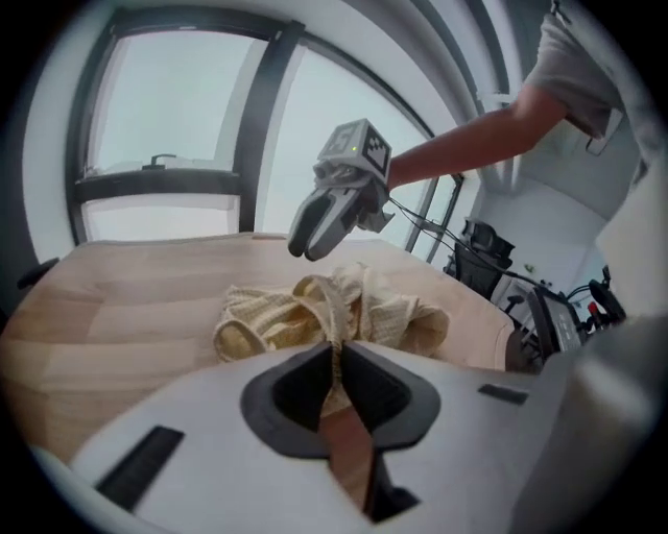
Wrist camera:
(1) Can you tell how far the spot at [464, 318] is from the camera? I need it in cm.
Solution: The camera is 35.2 cm from the spot at [464, 318].
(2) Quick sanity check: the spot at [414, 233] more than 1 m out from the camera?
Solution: yes
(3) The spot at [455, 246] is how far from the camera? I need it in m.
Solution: 1.135 m from the camera.
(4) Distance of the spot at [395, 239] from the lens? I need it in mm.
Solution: Depth: 1587 mm.
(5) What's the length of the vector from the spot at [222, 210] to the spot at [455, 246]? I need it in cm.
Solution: My estimate is 164.7 cm.
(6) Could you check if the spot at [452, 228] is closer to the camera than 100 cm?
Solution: no
